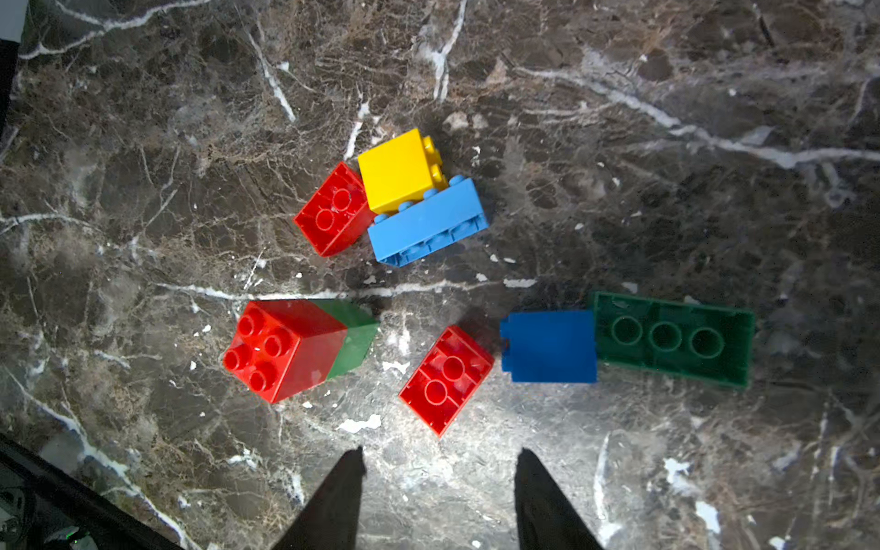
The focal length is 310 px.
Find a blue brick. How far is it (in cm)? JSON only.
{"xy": [435, 222], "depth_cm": 16.4}
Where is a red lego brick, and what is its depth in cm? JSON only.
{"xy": [456, 365], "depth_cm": 17.2}
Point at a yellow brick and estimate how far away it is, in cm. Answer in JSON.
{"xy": [401, 165], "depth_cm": 17.0}
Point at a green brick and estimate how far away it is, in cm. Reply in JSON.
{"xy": [689, 340], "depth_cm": 14.1}
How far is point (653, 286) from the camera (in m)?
0.17
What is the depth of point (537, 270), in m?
0.18
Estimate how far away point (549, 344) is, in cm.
14.7
